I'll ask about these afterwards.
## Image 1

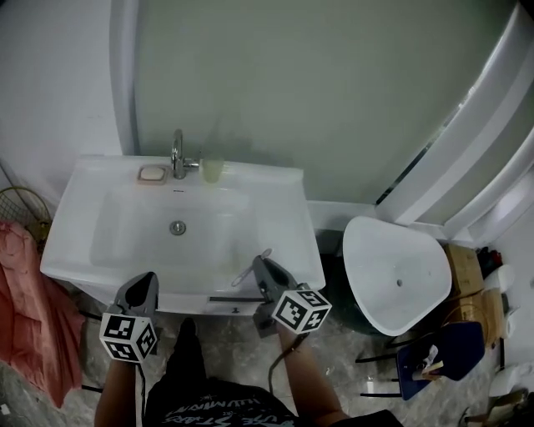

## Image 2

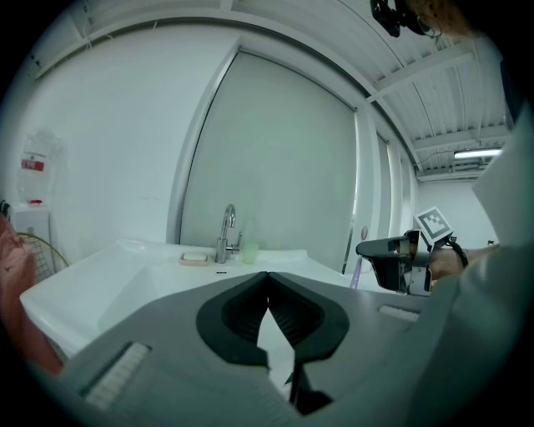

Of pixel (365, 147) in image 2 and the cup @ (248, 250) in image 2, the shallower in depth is the cup @ (248, 250) in image 2.
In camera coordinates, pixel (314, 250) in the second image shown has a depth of 0.98 m.
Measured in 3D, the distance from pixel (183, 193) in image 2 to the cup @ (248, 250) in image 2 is 0.46 m.
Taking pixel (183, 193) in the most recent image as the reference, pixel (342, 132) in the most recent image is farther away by 0.48 m.
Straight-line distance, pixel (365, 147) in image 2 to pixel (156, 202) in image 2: 1.87 m.
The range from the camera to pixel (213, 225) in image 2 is 0.69 m.
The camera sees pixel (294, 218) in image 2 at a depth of 0.89 m.
